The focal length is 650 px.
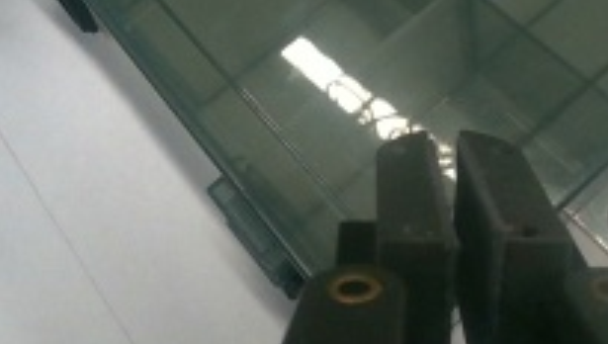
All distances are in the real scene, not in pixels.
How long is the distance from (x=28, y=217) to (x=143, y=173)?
3.7cm

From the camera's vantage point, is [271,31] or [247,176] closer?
[247,176]

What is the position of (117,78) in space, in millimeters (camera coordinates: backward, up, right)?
(-210, 29, -57)

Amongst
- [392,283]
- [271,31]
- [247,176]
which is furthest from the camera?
[271,31]

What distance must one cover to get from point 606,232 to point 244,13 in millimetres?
120

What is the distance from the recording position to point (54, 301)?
0.188 metres

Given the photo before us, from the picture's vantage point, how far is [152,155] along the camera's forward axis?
0.196 meters

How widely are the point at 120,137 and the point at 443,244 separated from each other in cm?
14.5

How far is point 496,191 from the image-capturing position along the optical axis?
85mm

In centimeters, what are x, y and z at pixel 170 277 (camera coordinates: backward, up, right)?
(-18.1, -2.8, -3.5)

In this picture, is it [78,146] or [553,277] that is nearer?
[553,277]

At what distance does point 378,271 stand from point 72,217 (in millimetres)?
142

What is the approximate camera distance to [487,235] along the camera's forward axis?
80 millimetres

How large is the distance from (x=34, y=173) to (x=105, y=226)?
0.105 feet

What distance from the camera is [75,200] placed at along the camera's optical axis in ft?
0.649

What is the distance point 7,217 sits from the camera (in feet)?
0.664

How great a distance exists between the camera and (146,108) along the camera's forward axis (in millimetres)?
203

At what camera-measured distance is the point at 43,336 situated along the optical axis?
0.608 ft

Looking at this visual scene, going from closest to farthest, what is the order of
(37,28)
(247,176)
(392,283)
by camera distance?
(392,283), (247,176), (37,28)

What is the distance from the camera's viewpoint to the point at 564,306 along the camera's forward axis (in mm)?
68

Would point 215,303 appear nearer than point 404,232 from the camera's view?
No

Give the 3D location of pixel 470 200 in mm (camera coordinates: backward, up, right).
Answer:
(-90, -4, 24)
